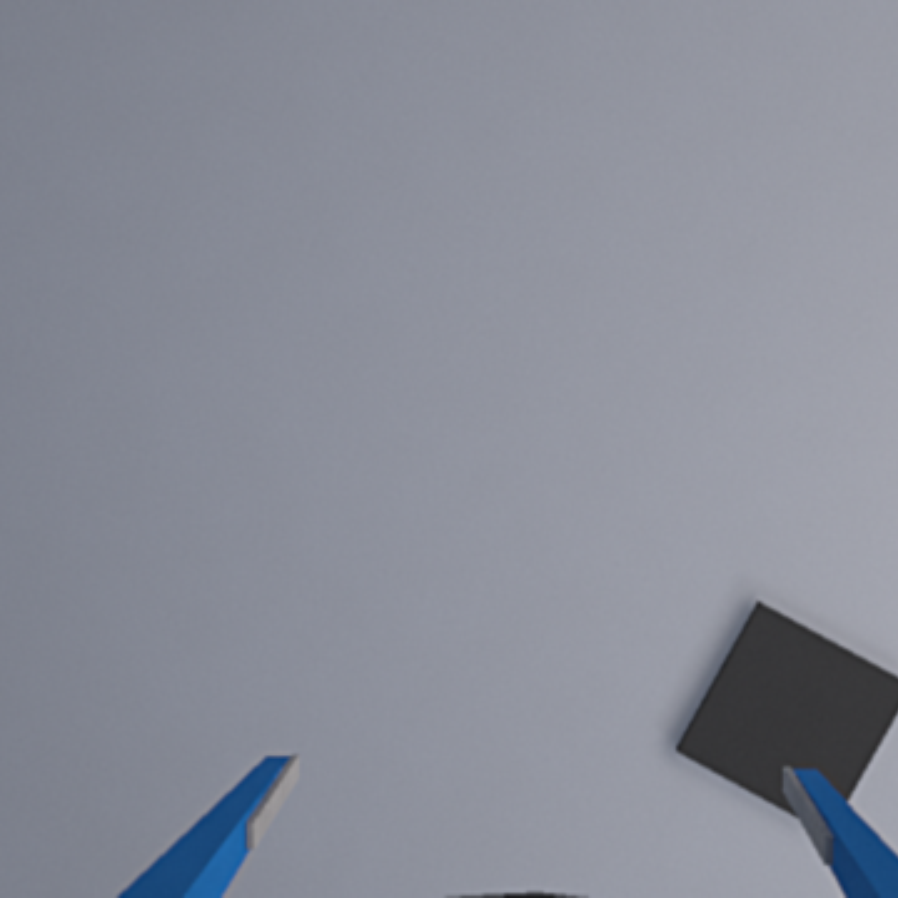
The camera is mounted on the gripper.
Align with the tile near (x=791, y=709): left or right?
Right, judging by the image.
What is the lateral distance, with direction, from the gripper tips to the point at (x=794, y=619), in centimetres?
That's 11.5 cm to the right.
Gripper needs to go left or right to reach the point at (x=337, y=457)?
Left!
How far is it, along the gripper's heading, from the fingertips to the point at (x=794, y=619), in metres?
Approximately 0.286 m.
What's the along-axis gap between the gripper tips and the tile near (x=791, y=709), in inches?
About 10.9 in, forward only.
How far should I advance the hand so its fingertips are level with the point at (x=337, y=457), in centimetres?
29.7 cm ahead.
